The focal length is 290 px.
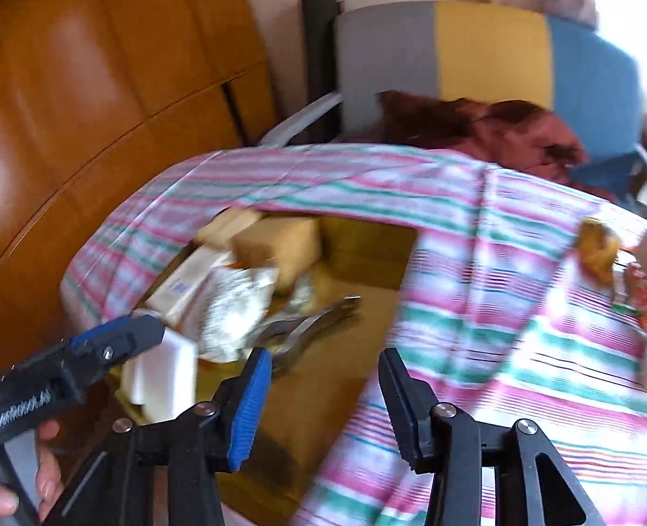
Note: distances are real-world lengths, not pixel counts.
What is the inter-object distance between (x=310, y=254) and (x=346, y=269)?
0.043m

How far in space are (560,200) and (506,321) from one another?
10.36 inches

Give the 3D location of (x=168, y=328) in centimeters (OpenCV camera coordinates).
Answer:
(-15.2, 6.3, 24.9)

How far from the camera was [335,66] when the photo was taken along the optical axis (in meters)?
0.939

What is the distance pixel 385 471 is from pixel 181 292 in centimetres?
24.4

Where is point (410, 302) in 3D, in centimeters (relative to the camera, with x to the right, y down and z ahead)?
(8.4, 3.7, 26.5)

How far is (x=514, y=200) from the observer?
33.5 centimetres

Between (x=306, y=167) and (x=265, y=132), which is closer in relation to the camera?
(x=306, y=167)

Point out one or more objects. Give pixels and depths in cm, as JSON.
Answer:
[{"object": "part-filled box", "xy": [362, 324], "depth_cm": 26.5}]

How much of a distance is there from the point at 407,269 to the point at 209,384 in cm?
23.0

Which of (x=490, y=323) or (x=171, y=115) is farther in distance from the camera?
(x=171, y=115)

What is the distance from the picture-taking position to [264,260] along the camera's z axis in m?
0.279

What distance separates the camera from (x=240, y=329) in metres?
0.238

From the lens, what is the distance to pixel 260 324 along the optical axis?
10.03 inches

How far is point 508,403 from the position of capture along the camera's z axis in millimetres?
173

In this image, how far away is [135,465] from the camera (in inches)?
2.04

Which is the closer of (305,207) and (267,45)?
(305,207)

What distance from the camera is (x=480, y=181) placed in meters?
0.375
